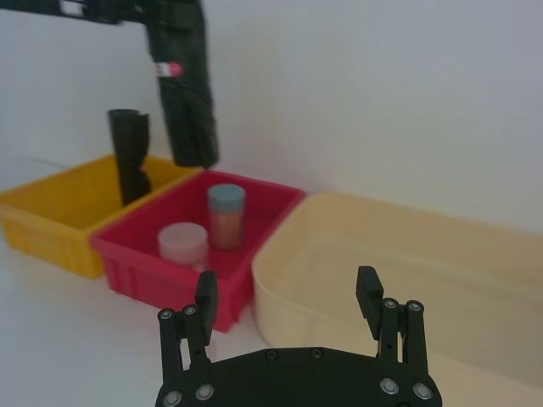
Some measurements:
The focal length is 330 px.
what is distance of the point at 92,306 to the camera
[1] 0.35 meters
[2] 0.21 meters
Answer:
[1]
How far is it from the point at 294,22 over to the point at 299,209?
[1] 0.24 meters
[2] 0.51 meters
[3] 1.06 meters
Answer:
[1]
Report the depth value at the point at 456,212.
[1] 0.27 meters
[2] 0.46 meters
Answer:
[2]
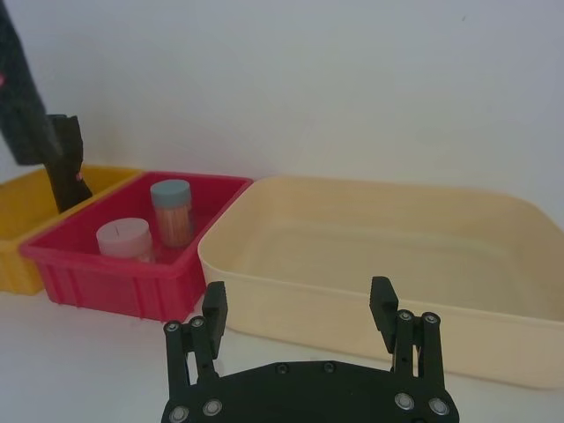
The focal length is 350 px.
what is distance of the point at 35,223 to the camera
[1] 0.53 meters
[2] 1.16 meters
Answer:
[1]
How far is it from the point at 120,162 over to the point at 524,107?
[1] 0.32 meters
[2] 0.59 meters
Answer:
[2]
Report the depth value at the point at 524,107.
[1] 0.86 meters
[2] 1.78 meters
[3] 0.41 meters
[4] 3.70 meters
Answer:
[3]
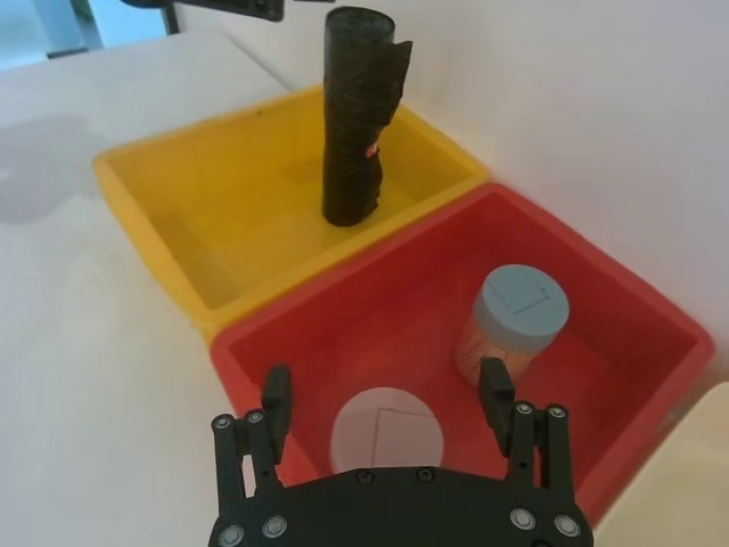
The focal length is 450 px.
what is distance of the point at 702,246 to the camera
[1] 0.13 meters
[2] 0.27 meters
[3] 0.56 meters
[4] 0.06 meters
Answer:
[2]
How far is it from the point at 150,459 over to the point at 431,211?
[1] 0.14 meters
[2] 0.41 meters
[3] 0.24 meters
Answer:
[3]
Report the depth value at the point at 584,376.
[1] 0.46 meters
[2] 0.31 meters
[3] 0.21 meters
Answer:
[2]
